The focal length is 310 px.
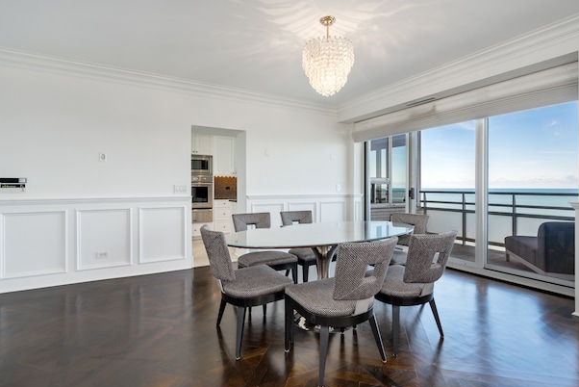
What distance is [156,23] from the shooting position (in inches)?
107

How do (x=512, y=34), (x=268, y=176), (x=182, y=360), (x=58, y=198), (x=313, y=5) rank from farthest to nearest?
1. (x=268, y=176)
2. (x=58, y=198)
3. (x=512, y=34)
4. (x=313, y=5)
5. (x=182, y=360)

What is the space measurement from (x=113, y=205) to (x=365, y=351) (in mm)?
3344

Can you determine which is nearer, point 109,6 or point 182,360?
point 182,360

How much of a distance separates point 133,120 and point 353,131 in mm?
3659

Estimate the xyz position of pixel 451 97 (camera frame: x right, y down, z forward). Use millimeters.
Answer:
(2081, -1230, 3928)

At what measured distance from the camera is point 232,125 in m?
4.67

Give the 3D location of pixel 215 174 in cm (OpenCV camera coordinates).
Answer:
(-161, -41, 676)

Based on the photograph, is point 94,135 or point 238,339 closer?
point 238,339

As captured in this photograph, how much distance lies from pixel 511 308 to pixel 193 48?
4013 millimetres

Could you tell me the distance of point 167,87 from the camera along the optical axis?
164 inches

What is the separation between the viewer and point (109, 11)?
253cm

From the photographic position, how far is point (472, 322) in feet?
8.47

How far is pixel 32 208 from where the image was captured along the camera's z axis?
3452 millimetres

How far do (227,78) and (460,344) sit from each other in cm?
384

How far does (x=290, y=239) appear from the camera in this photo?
2344 mm

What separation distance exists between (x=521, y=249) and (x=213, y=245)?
3549 millimetres

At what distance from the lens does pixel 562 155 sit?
3.26 m

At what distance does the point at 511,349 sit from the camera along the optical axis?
2140mm

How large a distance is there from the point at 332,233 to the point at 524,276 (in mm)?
2541

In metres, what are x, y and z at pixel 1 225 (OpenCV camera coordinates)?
(-3.11, 0.35, 3.33)

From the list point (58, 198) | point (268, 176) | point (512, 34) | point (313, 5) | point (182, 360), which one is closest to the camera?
point (182, 360)
